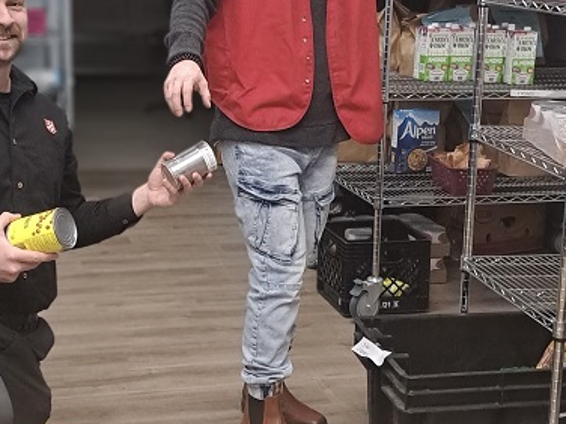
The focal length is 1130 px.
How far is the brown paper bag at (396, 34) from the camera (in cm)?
390.6
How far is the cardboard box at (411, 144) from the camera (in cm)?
405.5
